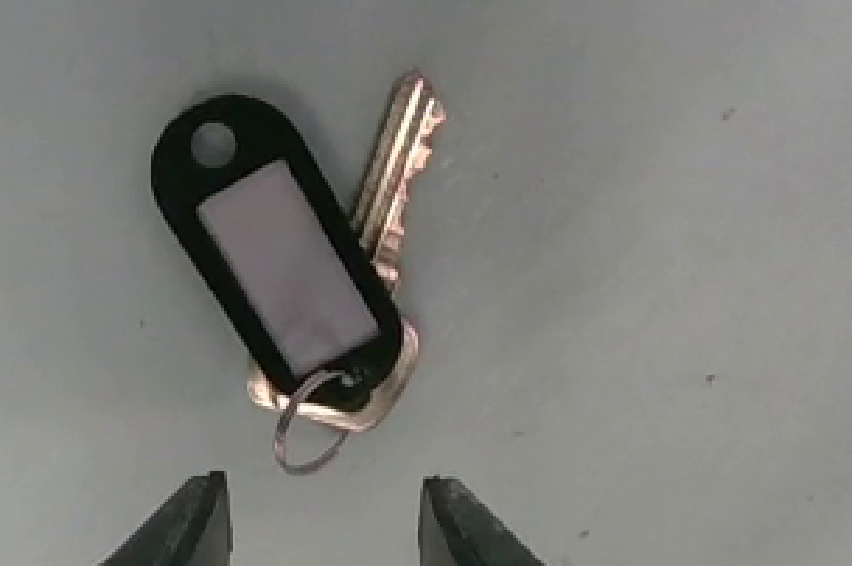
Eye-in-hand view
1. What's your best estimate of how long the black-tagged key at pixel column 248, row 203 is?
50 mm.
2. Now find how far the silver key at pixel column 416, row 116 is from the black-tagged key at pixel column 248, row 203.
26 mm.
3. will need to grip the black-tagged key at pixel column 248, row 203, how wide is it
21 mm.
